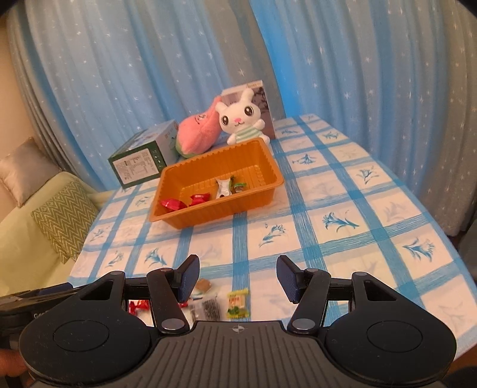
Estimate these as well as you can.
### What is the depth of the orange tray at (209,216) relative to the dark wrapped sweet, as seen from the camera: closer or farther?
farther

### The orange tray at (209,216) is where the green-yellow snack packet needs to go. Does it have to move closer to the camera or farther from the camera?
farther

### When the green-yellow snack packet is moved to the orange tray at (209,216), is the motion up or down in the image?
up

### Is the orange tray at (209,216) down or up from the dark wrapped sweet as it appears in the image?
up

